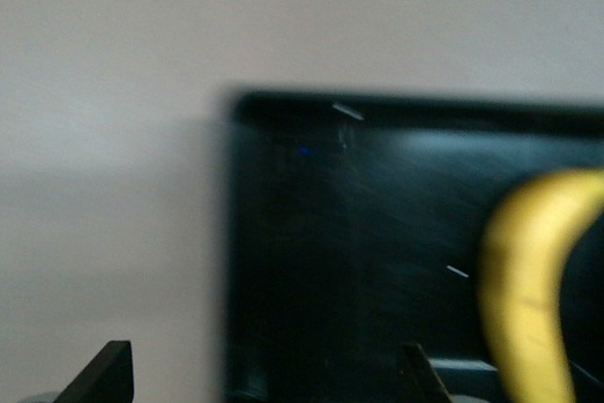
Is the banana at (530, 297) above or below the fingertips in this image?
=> above
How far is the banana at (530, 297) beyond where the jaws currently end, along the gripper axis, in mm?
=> 125 mm
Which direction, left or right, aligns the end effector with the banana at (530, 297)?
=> right
